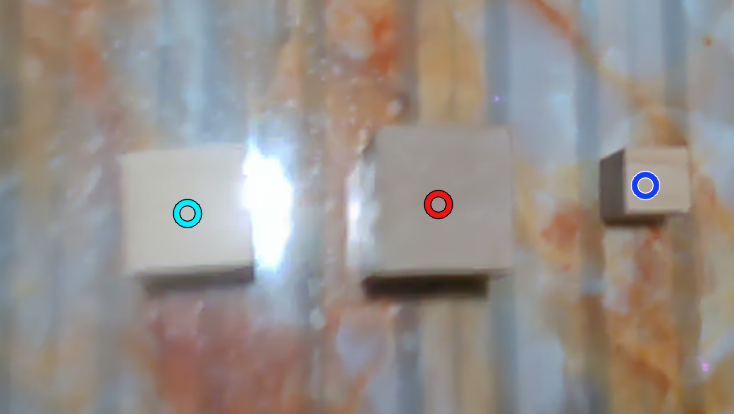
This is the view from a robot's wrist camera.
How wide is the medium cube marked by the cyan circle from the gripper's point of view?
5.0 cm.

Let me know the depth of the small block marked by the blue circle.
38.0 cm.

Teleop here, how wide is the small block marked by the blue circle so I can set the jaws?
4.1 cm.

